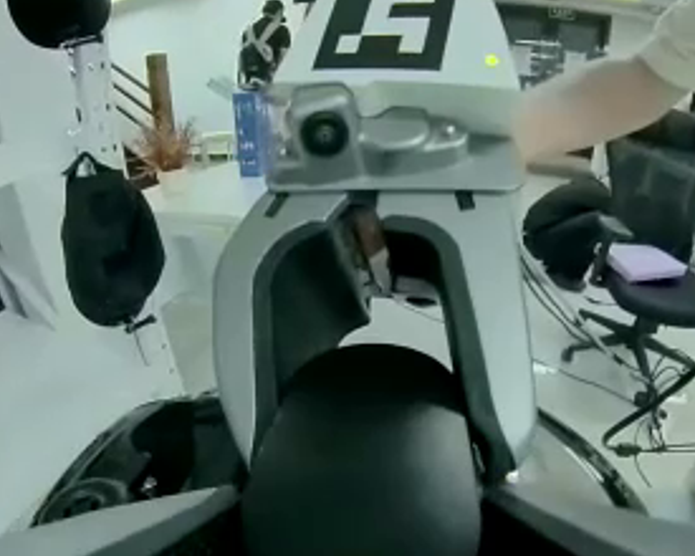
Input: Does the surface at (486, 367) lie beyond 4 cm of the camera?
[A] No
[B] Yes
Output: B
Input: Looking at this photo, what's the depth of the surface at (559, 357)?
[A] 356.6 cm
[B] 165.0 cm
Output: B
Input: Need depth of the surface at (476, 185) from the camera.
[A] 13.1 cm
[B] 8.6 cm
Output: A
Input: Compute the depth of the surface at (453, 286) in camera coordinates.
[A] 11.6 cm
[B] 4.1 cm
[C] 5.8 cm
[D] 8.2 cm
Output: A
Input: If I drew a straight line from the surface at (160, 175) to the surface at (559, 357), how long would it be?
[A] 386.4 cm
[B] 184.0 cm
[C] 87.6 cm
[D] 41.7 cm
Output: B
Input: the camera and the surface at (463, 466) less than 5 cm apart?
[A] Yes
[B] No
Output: B
